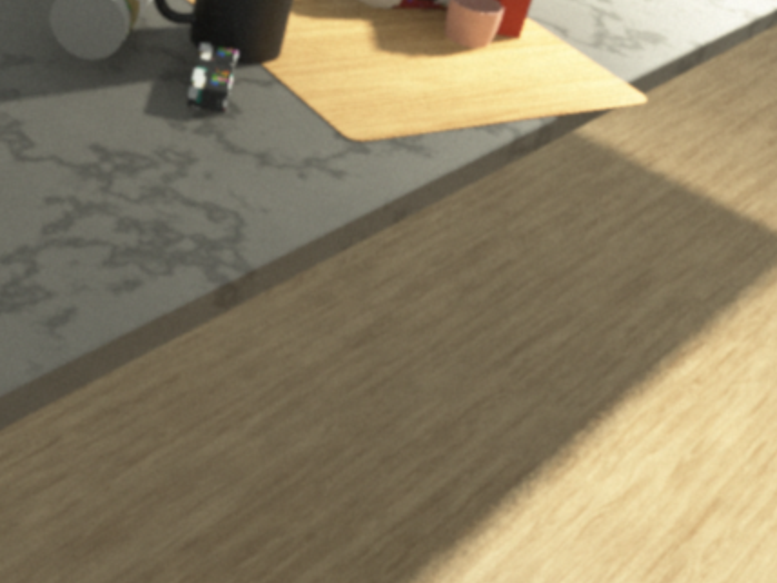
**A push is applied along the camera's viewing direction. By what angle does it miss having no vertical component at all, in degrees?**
32

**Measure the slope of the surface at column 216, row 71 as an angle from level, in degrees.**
0

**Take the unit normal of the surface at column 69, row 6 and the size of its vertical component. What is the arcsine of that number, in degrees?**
0

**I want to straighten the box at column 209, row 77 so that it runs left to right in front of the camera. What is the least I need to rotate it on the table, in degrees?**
89

